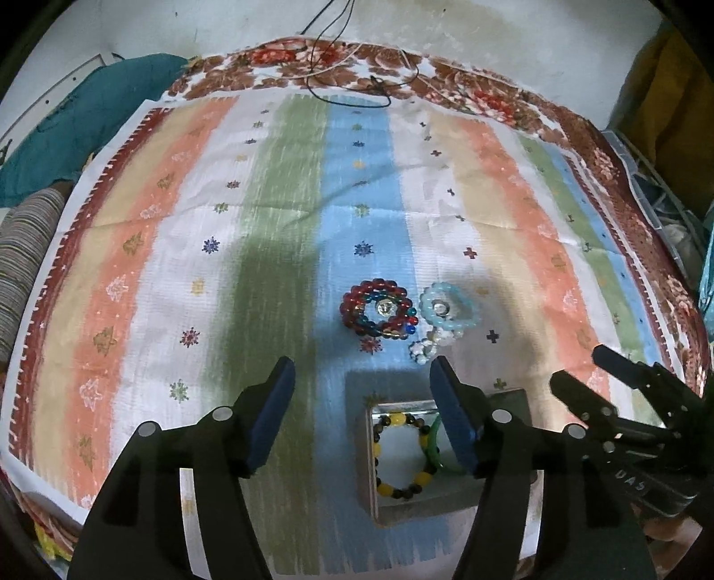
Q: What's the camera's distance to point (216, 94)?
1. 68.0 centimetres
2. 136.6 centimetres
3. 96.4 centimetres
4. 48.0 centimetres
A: 4
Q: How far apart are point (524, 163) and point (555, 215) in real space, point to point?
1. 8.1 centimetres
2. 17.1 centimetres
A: 2
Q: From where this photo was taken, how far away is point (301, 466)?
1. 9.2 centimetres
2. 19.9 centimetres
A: 2
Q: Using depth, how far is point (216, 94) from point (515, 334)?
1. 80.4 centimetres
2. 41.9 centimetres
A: 1
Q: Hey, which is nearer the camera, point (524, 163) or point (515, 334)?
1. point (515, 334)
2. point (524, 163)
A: 1
